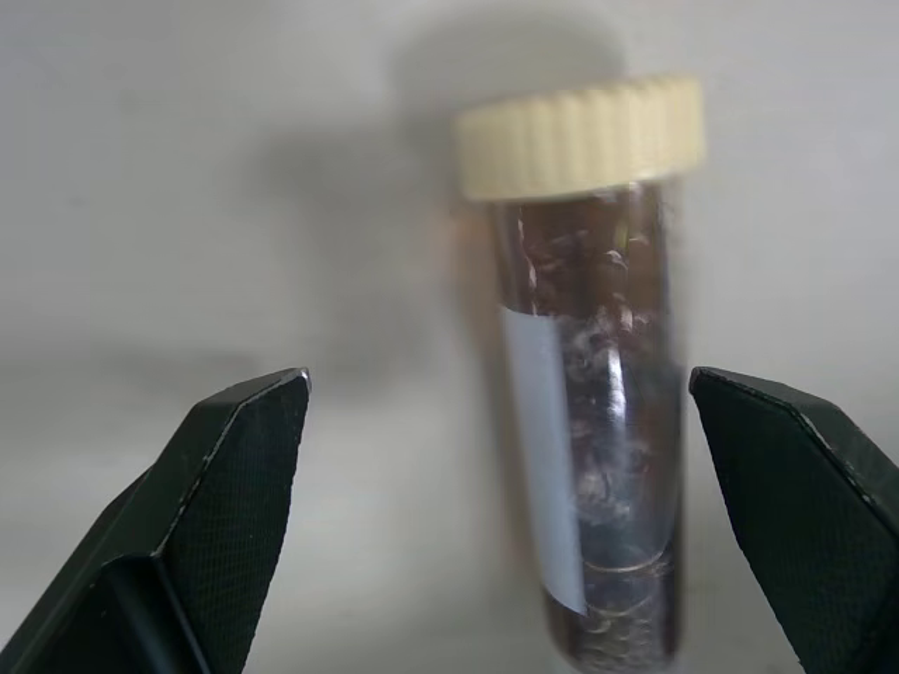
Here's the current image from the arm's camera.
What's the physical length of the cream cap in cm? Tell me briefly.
I'd say 3.8 cm.
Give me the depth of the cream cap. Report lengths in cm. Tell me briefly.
It's roughly 8.0 cm from the lens.
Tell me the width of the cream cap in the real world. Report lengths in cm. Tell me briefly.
Approximately 1.4 cm.
